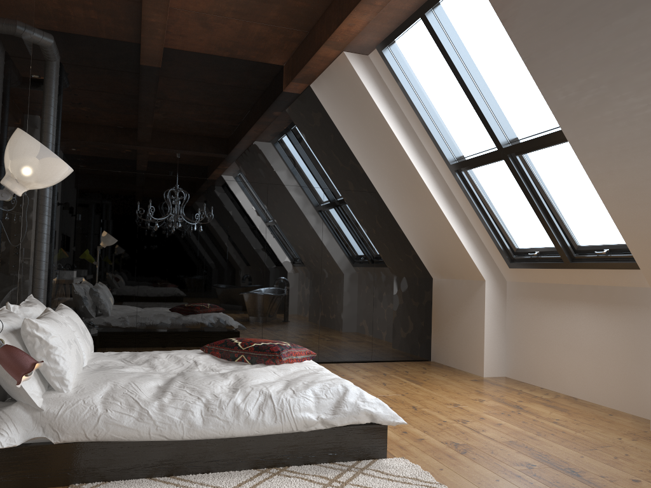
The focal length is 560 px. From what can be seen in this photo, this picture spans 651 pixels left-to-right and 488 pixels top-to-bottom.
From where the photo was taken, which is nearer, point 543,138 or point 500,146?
point 543,138

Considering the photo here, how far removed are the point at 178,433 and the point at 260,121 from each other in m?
4.20

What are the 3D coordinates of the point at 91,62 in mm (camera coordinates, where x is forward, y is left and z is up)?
(5743, 2386, 1849)

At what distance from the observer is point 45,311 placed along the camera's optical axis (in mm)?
3336

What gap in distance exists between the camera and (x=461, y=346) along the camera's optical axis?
6.26 m

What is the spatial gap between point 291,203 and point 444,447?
3.58 metres

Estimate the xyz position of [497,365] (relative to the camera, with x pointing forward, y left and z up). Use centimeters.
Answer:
(590, -180, -127)

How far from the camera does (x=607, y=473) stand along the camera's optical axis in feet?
10.0

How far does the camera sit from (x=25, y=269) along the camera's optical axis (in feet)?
18.0

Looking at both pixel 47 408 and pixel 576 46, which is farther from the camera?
pixel 576 46

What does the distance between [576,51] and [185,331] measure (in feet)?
14.6

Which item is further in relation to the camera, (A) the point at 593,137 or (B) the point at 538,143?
(B) the point at 538,143

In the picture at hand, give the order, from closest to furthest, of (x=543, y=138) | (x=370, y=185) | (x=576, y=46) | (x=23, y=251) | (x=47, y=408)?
1. (x=47, y=408)
2. (x=576, y=46)
3. (x=543, y=138)
4. (x=23, y=251)
5. (x=370, y=185)

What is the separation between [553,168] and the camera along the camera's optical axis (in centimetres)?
450

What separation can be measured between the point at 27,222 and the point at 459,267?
175 inches

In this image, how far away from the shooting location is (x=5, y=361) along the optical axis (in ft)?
7.21

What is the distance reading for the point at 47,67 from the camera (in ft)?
17.7

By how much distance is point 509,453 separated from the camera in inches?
132

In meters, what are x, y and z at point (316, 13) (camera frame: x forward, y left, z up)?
(5.08, 0.08, 2.08)

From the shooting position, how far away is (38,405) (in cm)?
263

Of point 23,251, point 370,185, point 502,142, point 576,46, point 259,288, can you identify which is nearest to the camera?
point 576,46

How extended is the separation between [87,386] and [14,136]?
51.6 inches

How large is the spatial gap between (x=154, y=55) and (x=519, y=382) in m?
4.88
